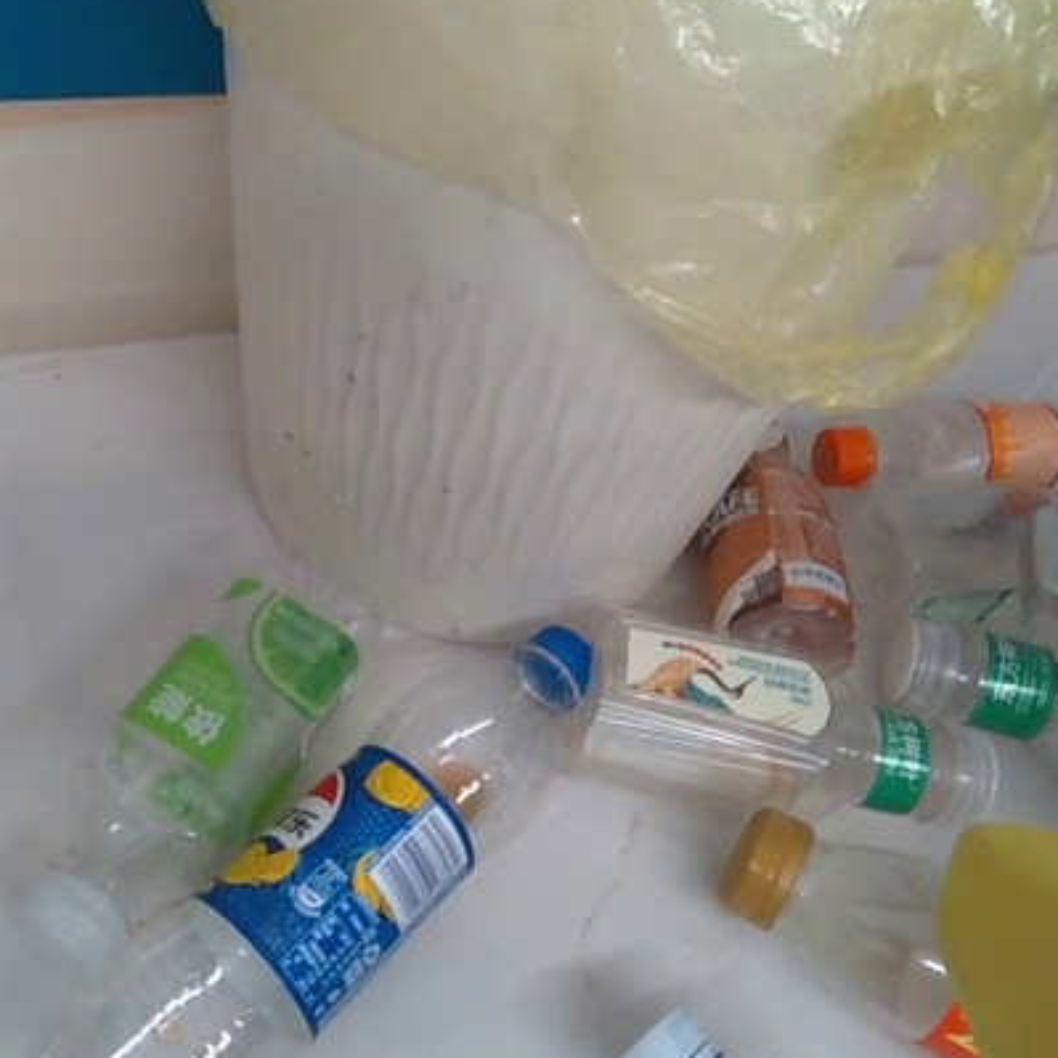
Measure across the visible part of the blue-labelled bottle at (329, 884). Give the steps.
Physical size: about 5.2 cm
Opposite edges: (270, 831), (396, 945)
Apparent size = sqrt((396 - 270)^2 + (945 - 831)^2) = 170 px
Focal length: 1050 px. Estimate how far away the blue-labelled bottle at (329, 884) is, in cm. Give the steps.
Distance from the camera = focal length * physical size / apparent size = 1050 * 5.2 / 170 = 32.1 cm
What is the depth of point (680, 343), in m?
0.282
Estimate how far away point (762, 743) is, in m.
0.370
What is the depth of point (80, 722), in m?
0.400
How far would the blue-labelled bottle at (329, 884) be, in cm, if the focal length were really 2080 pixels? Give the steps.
Distance from the camera = focal length * physical size / apparent size = 2080 * 5.2 / 170 = 63.6 cm
